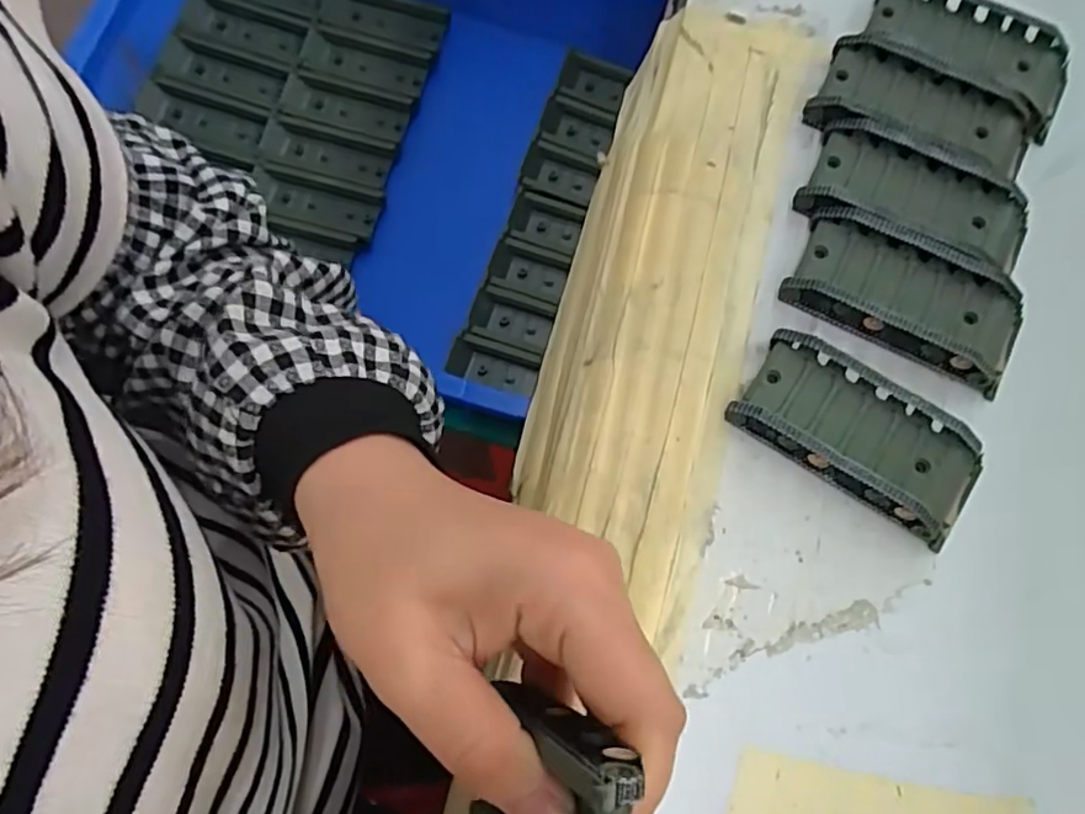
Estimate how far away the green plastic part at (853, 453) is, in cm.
27.3
